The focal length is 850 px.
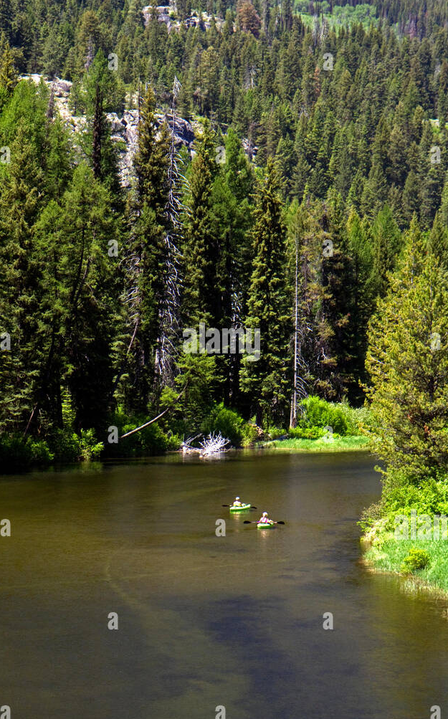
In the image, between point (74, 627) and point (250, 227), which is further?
point (250, 227)

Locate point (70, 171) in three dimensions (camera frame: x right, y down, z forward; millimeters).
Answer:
(-11622, -14223, 64686)

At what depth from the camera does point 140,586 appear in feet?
78.1

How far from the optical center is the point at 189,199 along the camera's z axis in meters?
66.7

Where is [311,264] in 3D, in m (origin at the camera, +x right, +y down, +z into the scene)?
(8.11, -8.76, 79.02)

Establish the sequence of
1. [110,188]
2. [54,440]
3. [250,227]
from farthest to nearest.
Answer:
[250,227], [110,188], [54,440]

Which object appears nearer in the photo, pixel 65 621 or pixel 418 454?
pixel 65 621

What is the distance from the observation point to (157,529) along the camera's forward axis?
3175 centimetres

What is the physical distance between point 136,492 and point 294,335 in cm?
3695

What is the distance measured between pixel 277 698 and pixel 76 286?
132 feet

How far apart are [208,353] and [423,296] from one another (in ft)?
119

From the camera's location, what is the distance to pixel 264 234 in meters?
68.7

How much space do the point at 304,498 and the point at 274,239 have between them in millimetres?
33611

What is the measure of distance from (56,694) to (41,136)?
194 ft

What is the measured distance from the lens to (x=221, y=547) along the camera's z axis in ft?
95.6

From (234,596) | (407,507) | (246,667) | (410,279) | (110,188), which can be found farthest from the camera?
(110,188)

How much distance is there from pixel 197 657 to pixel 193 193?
52407 millimetres

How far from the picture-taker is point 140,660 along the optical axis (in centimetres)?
1792

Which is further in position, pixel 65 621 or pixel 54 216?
pixel 54 216

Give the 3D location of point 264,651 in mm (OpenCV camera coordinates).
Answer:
(877, 6373, 18463)

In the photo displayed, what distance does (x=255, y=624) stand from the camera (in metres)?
20.4

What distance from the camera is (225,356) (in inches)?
2680

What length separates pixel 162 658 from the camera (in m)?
18.0
